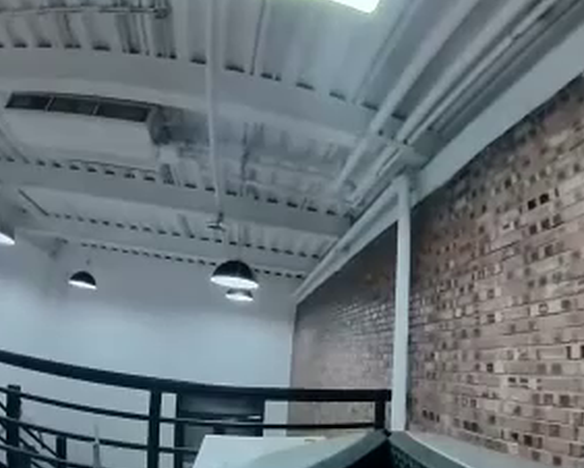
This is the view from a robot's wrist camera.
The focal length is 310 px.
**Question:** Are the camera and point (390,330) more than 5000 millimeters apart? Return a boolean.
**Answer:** False

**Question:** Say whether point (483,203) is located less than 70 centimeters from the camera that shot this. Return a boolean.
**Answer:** False

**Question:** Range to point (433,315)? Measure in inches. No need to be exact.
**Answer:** 70 inches.

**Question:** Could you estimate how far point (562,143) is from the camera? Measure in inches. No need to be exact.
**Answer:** 40 inches.

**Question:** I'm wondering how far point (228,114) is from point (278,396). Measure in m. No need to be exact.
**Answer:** 1.91 meters.

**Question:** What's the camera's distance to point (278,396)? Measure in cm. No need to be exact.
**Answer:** 184 centimeters.

